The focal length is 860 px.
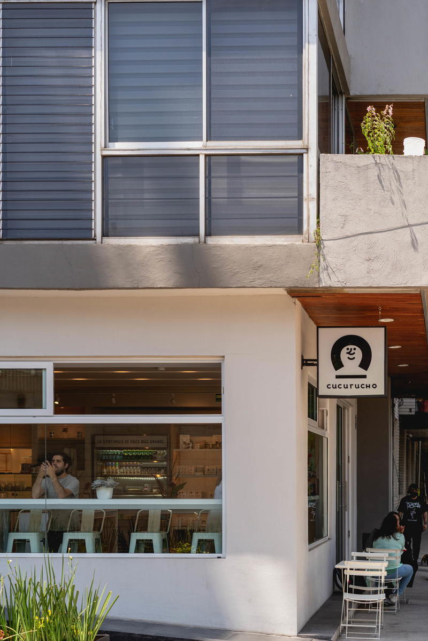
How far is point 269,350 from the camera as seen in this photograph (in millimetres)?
8547

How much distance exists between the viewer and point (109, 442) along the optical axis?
28.4 feet

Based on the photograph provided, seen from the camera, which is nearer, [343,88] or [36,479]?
[36,479]

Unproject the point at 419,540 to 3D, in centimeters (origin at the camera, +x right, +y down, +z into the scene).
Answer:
(370, 397, 1553)

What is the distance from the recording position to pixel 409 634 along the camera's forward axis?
9438 millimetres

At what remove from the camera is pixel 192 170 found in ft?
27.2

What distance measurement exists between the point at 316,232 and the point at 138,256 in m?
1.67

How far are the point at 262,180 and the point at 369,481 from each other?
10.2m

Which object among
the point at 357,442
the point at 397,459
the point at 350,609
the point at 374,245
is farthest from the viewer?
the point at 397,459

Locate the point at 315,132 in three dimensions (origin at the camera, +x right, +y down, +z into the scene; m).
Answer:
(0.96, -1.78, 8.16)

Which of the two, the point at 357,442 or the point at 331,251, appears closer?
the point at 331,251

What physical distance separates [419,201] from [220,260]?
190 centimetres

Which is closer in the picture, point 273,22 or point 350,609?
point 273,22

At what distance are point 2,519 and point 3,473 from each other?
47 centimetres

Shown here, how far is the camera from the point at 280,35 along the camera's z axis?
27.2 feet

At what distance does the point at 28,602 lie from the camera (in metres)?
5.80

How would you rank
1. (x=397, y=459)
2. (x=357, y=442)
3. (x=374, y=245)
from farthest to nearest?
(x=397, y=459)
(x=357, y=442)
(x=374, y=245)

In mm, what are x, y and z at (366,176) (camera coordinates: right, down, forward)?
(1404, -1330, 7941)

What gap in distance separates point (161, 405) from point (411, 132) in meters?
6.14

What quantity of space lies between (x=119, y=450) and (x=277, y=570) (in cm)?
194

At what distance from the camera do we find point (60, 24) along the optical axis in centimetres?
843

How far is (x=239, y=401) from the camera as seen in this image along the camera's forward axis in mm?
8562

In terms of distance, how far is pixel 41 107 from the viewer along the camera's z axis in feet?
27.6
